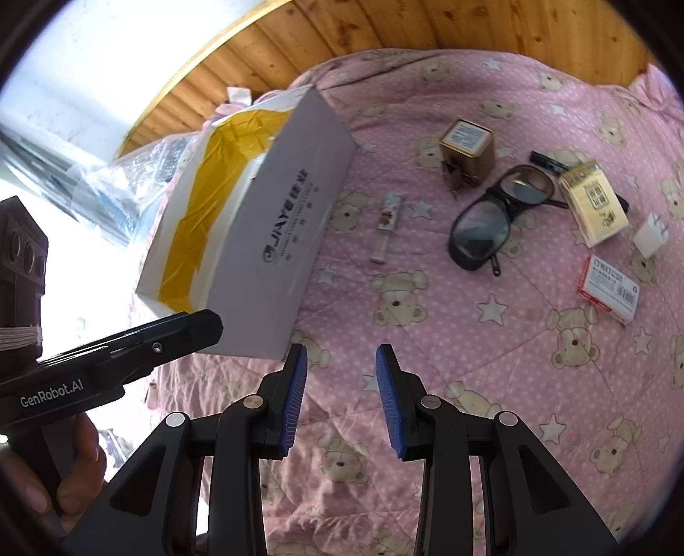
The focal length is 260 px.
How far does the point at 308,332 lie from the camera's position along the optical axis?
287 mm

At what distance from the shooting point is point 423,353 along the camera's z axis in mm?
223

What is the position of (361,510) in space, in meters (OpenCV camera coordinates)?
(0.024, 0.232, 0.194)

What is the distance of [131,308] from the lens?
1.909 feet

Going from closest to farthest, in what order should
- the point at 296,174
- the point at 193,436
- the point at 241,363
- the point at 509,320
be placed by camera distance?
the point at 193,436 → the point at 509,320 → the point at 296,174 → the point at 241,363

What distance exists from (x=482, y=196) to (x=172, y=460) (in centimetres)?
27.7

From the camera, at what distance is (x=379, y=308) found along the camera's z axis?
25.5 centimetres

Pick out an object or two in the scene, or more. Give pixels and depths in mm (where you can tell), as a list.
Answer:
- red-white pack (611,289)
- white plug (652,235)
- yellow pack (594,203)
- white box (274,240): 248 mm
- brown cube box (468,148): 204 mm
- small tube (387,225): 270 mm

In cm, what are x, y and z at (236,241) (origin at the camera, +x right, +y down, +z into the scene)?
(-8.7, -3.6, 21.1)

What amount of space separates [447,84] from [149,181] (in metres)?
0.904

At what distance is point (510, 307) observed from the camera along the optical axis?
19.5 centimetres

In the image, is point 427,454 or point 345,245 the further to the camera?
point 345,245

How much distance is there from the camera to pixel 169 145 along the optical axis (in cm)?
60.0

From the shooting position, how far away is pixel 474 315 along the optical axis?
0.690 ft

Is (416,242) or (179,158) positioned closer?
(416,242)

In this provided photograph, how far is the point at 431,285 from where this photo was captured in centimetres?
23.7

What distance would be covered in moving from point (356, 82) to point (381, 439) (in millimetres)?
516

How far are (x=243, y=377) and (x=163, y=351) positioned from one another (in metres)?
0.239
